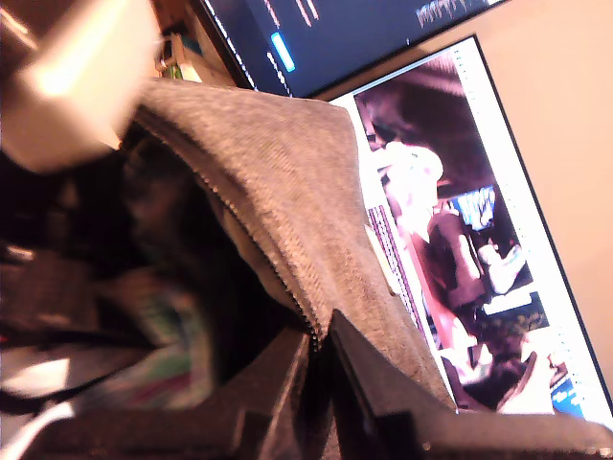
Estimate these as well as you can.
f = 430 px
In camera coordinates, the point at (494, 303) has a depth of 536 millimetres.
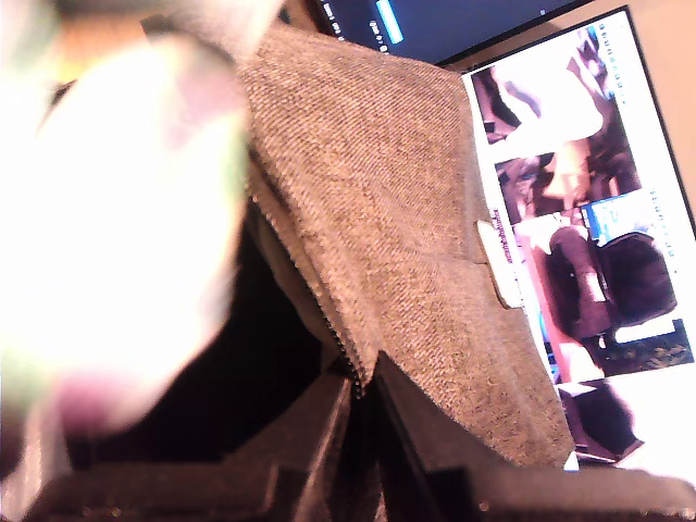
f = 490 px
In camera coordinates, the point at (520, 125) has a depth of 542 millimetres.
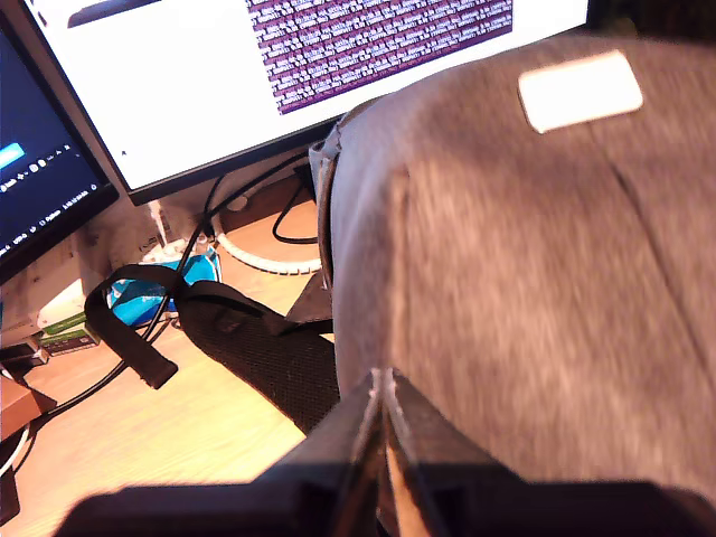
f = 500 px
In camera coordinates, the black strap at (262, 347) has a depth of 463 millimetres.
